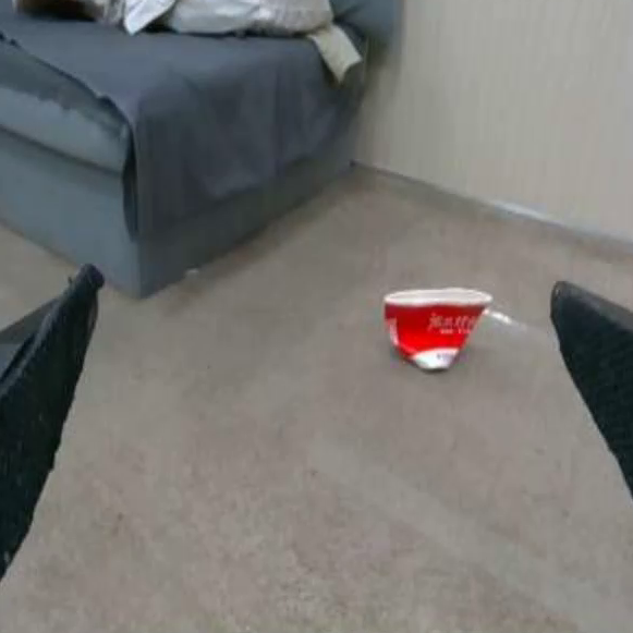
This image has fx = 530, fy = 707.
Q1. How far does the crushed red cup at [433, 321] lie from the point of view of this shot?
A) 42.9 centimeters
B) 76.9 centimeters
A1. B) 76.9 centimeters

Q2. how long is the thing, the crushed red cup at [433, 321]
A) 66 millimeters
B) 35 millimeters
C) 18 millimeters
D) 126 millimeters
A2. D) 126 millimeters

